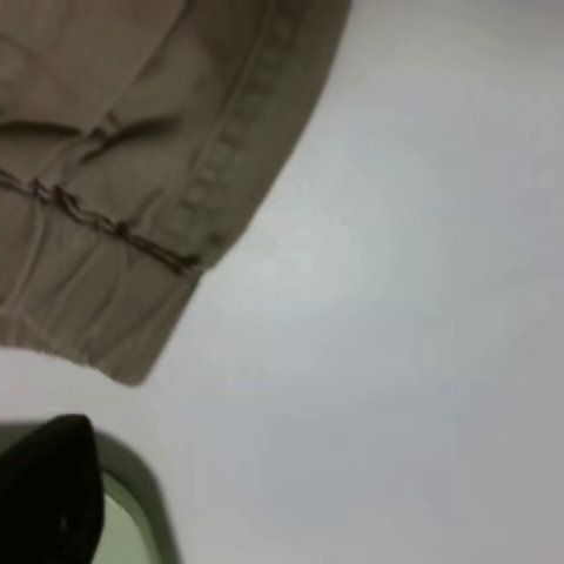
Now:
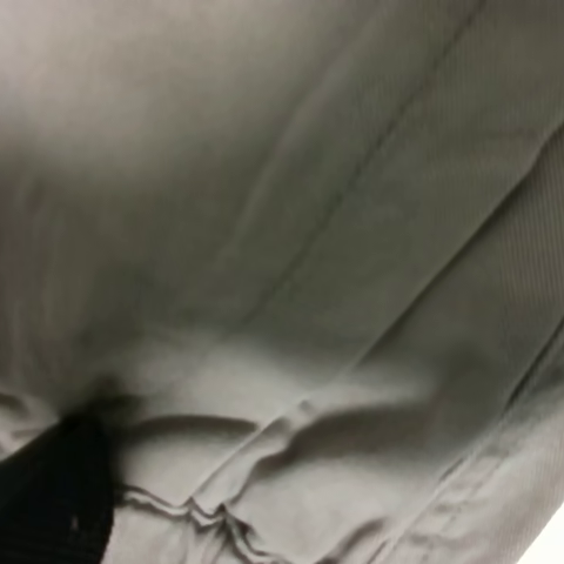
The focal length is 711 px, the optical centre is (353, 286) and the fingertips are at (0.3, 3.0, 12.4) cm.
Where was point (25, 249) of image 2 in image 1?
out of view
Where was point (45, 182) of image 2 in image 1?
out of view
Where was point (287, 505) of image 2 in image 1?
[101, 179]
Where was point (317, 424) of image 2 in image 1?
[123, 132]
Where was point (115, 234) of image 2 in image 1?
out of view
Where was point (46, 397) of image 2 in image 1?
out of view
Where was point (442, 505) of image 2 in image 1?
[200, 179]
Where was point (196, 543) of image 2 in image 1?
[42, 210]
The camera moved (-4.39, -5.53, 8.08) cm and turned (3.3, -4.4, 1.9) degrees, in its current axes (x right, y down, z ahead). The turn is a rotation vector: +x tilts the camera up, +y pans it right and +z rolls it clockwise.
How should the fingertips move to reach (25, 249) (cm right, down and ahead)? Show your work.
Same point in image 1: out of view, so can't triangulate
Depth ≈ 11.0 cm
Right of the camera = (x - centre x) × depth / focal length = (25 - 353) × 11.0 / 711 = -5.1 cm
Down from the camera = (y - centre y) × depth / focal length = (249 - 286) × 11.0 / 711 = -0.6 cm
From the fingertips = (right, down, depth) - fingertips = (-5.1, -0.6, 11.0) - (0.3, 3.0, 12.4) = (-5.4, -3.6, -1.4) cm
Between the fingers? no
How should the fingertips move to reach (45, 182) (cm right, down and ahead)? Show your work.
Same point in image 1: out of view, so can't triangulate
Depth ≈ 10.6 cm
Right of the camera = (x - centre x) × depth / focal length = (45 - 353) × 10.6 / 711 = -4.6 cm
Down from the camera = (y - centre y) × depth / focal length = (182 - 286) × 10.6 / 711 = -1.6 cm
From the fingertips = (right, down, depth) - fingertips = (-4.6, -1.6, 10.6) - (0.3, 3.0, 12.4) = (-4.9, -4.6, -1.8) cm
Between the fingers? no
